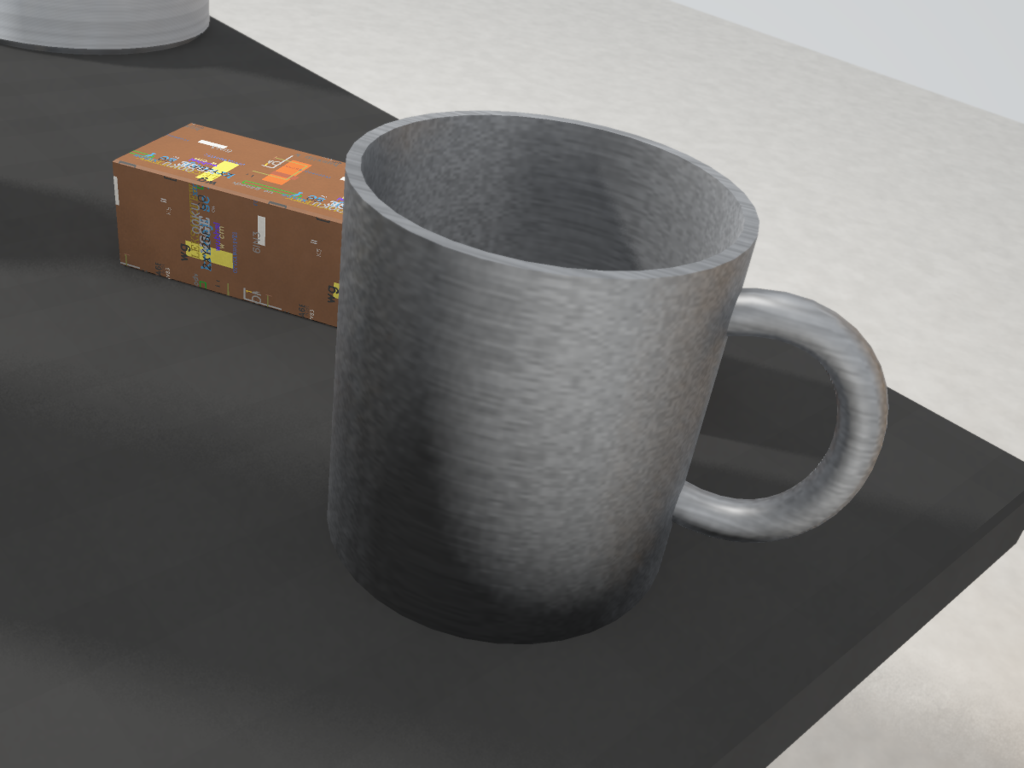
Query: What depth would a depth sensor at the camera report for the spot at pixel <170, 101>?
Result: approximately 46.8 cm
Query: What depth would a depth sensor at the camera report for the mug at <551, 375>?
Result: approximately 18.1 cm
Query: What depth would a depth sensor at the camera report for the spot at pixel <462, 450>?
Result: approximately 19.3 cm
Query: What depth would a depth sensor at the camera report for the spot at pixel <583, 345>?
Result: approximately 17.8 cm
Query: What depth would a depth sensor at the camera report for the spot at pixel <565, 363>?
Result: approximately 18.0 cm
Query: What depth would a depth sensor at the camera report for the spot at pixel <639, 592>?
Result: approximately 23.2 cm
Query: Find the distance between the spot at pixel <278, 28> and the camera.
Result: approximately 381.4 cm
